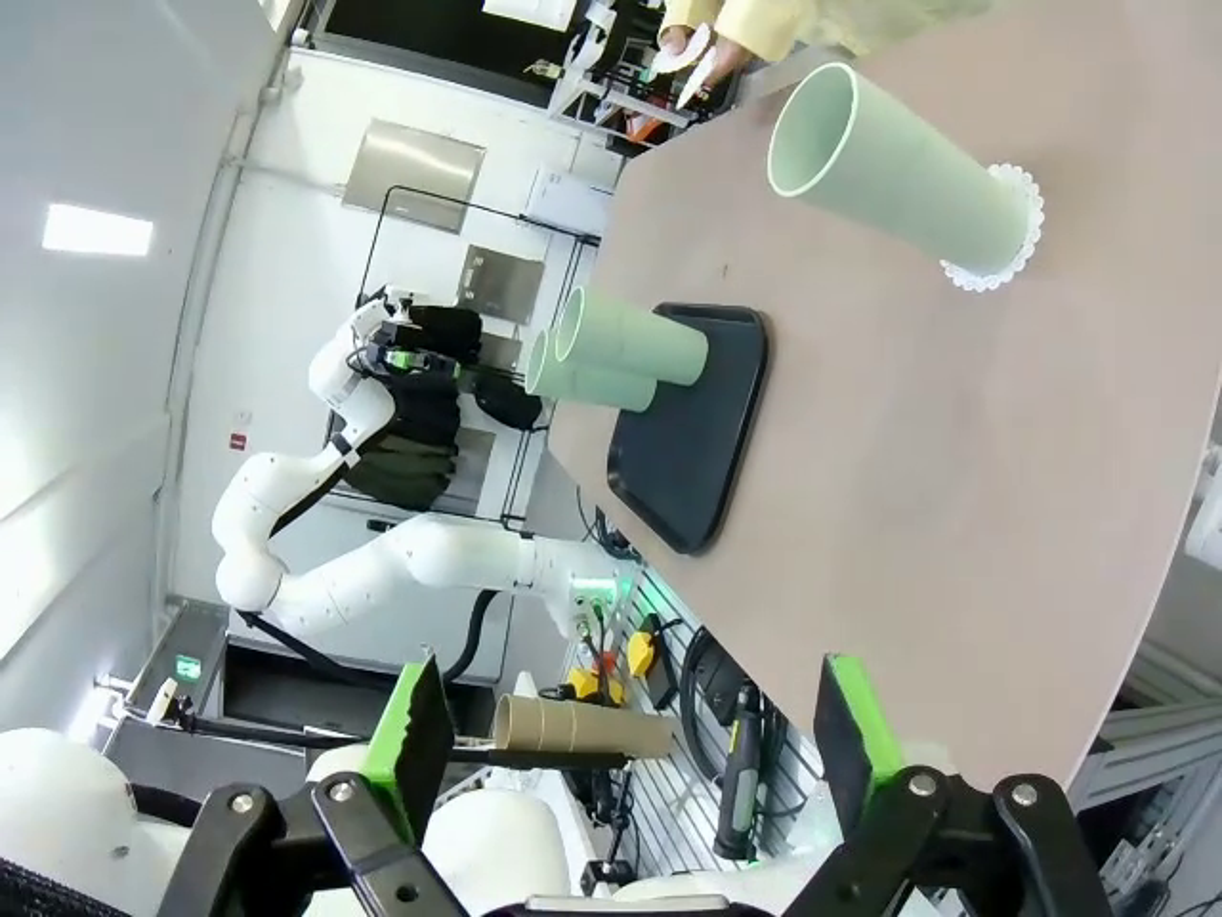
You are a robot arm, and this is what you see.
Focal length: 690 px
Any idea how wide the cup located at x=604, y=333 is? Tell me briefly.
My estimate is 7.1 cm.
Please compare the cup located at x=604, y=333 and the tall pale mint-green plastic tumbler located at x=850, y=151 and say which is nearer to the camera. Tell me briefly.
The tall pale mint-green plastic tumbler is the nearer one.
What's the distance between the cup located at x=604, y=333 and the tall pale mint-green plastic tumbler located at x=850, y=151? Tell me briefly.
Roughly 42.3 cm.
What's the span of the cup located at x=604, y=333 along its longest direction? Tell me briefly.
I make the cup located at x=604, y=333 about 17.3 cm.
